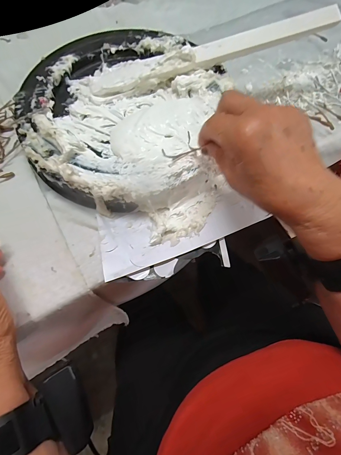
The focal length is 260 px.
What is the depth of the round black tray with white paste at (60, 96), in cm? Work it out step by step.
Edge pixels: (111, 30), (112, 212)
Real span ≈ 23.6 cm
Span in the image = √((112 - 111)² + (212 - 30)²) = 182 px
Depth = focal length × real span / span in the image = 260 × 23.6 / 182 = 33.7 cm
